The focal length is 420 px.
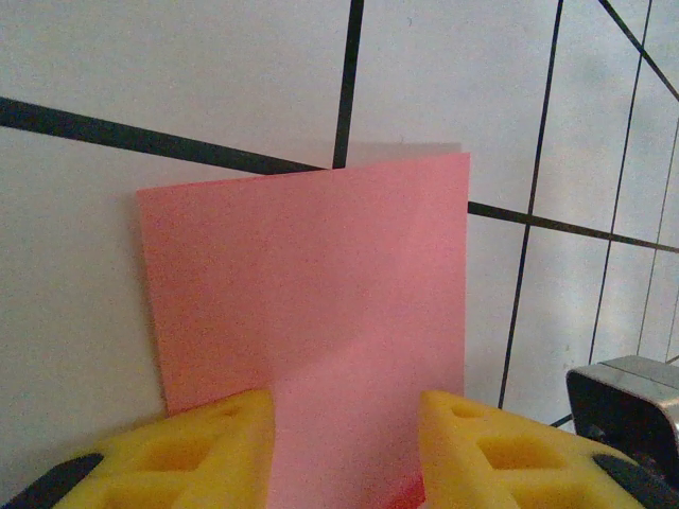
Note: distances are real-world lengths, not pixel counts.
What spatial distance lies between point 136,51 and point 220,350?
5.6 cm

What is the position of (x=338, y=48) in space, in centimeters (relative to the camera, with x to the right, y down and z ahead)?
(0.0, -4.7, 9.5)

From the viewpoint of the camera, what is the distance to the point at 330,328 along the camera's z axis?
0.105m

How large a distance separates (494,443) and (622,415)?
0.231 feet

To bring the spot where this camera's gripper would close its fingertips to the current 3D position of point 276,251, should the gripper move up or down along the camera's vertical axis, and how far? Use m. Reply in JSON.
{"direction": "up", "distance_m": 0.035}

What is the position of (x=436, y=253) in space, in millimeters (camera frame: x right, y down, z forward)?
(30, -1, 129)

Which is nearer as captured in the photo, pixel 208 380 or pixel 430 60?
pixel 208 380

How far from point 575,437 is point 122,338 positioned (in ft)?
0.260

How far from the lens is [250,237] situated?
8.7 cm

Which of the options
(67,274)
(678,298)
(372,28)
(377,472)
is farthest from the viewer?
(678,298)

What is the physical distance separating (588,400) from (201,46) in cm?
14.1

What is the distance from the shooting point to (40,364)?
6.6cm

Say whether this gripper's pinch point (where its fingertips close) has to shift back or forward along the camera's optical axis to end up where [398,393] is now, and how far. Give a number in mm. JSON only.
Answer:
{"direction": "forward", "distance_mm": 32}

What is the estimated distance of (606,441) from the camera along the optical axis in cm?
12.5

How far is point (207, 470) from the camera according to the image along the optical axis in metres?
0.060

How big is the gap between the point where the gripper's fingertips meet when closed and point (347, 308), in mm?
25

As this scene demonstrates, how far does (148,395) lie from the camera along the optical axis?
0.255 ft

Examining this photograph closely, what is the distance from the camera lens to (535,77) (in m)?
0.154

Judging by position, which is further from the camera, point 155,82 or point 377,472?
point 377,472

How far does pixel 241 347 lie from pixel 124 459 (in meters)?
0.031

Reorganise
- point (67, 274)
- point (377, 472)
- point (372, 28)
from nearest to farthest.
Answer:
point (67, 274) → point (372, 28) → point (377, 472)

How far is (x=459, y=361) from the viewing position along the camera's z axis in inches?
5.74

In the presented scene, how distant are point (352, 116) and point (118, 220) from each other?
5.7 centimetres

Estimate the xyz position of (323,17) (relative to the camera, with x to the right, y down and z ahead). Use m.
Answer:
(-0.003, -0.052, 0.091)

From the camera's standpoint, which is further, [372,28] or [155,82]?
[372,28]

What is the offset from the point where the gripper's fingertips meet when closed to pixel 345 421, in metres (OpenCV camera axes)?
(0.001, 0.010, 0.019)

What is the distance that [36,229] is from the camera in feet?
0.207
